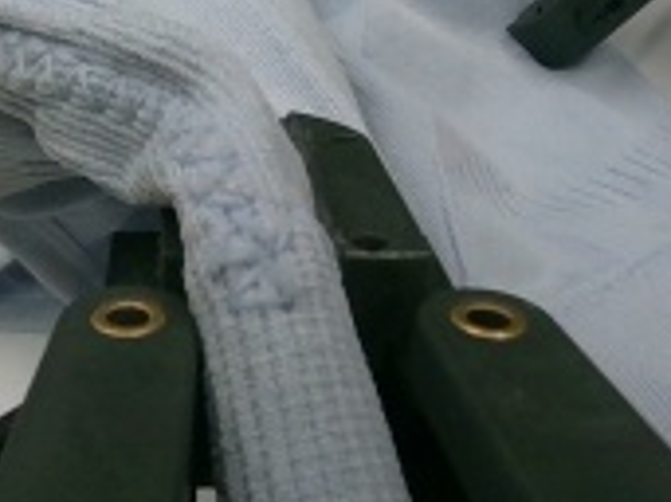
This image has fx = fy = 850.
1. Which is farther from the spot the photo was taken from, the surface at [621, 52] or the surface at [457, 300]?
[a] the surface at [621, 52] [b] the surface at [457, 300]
[a]
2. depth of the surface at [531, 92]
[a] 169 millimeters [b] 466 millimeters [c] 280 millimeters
[c]
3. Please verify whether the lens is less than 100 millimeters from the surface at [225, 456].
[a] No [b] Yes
[b]
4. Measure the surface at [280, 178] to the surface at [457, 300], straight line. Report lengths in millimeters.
24 millimeters
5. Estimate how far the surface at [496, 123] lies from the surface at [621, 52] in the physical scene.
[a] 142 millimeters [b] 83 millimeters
[b]
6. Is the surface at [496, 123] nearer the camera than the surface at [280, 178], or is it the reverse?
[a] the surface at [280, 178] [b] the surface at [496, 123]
[a]
